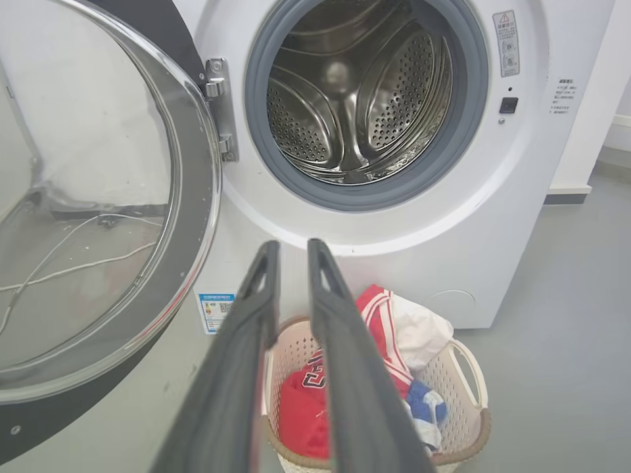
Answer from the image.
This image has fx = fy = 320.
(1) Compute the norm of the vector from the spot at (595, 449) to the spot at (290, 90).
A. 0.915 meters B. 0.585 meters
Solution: A
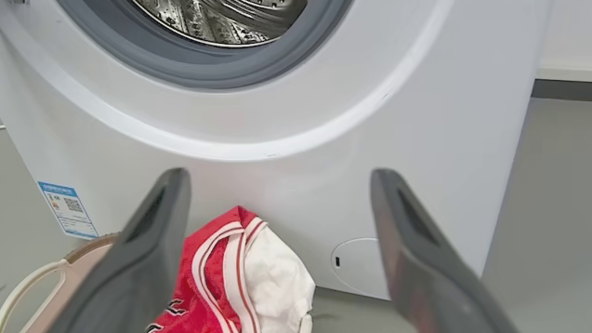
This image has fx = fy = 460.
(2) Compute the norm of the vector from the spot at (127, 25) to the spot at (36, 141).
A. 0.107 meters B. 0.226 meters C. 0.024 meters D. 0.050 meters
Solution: B
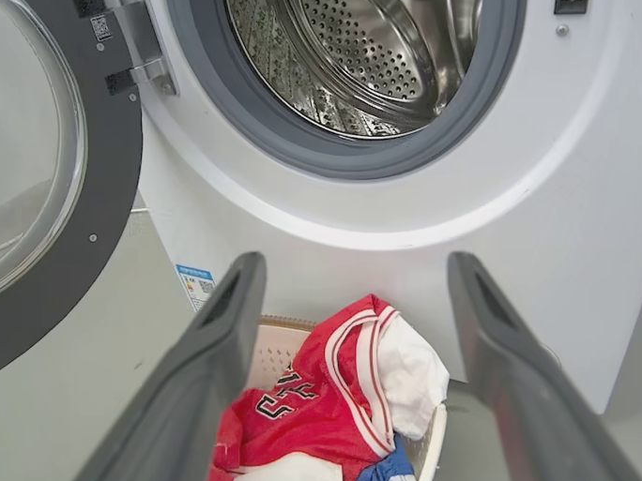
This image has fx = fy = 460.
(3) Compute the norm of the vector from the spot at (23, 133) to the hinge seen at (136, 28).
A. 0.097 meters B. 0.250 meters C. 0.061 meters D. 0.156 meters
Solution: D
